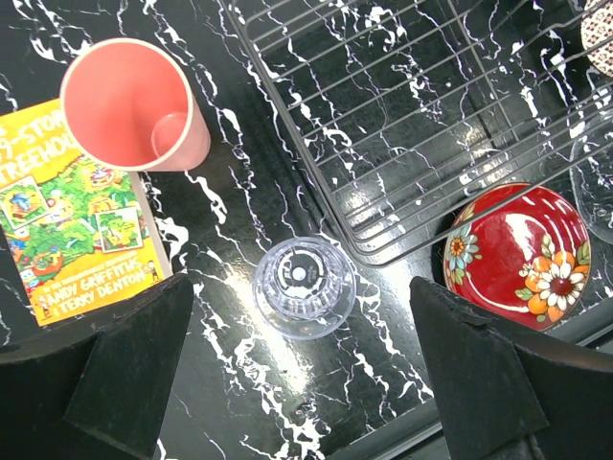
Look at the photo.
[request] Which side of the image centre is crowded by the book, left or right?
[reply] Left.
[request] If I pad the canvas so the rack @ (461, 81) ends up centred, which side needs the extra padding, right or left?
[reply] Right.
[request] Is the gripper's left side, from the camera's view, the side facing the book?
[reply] Yes.
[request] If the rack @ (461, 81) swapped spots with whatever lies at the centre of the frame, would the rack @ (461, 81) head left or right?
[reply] Left.
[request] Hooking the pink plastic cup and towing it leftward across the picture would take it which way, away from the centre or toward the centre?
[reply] Away from the centre.
